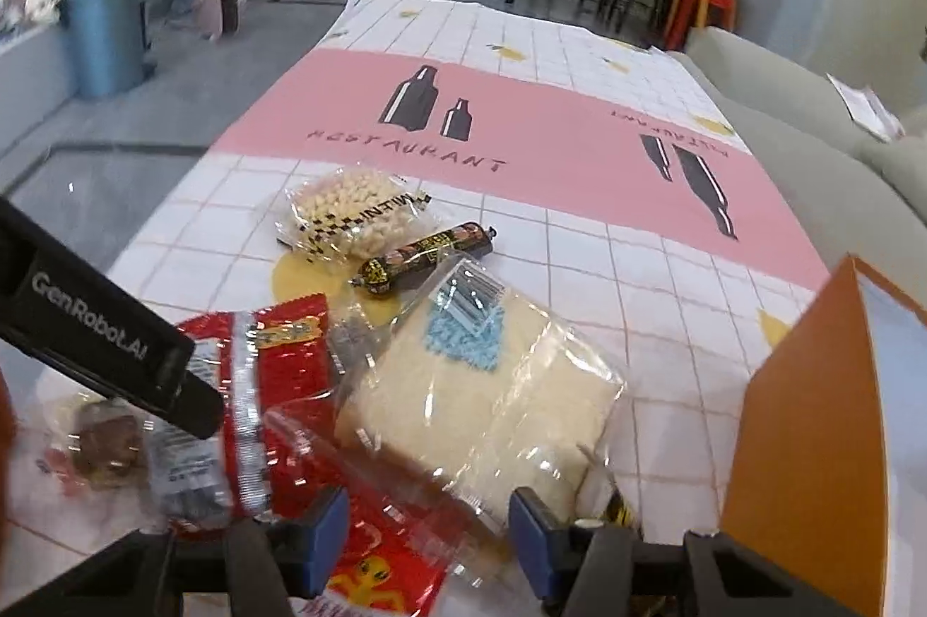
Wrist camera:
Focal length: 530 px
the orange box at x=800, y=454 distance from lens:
18.3 cm
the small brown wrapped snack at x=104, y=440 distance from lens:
18.9 cm
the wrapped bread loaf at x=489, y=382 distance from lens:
22.1 cm
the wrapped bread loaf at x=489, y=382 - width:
9.2 cm
